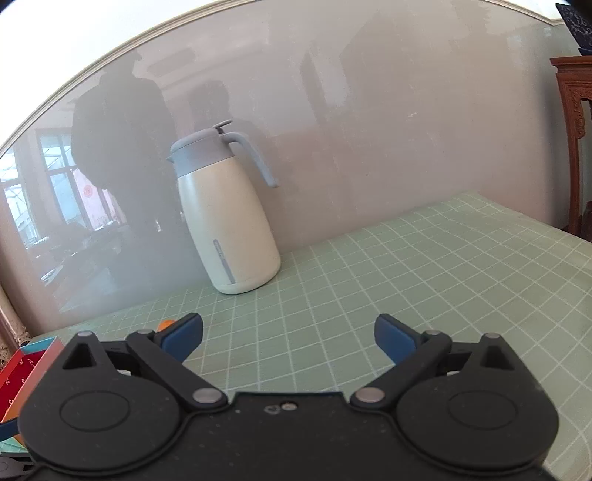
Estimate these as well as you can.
Are the camera and point <193, 159> separated by more than 62 centimetres?
A) Yes
B) No
=> B
From where the camera sits, does point <511, 310> lie nearer than point <260, 312>?
A) Yes
B) No
=> A
Give me the depth of point <394, 241>.
A) 44.5 centimetres
B) 26.2 centimetres
=> A
From where the camera stands, is point <415, 375> or point <180, 243> closer?
A) point <180, 243>
B) point <415, 375>
=> B
Distance of point <514, 240> from the lens?
A) 31.5 centimetres
B) 54.8 centimetres
=> A
Report the point-to-point distance between point <394, 241> and point <514, 240>.
A) 20.8 centimetres
B) 8.9 centimetres
C) 13.6 centimetres
D) 31.7 centimetres
=> A
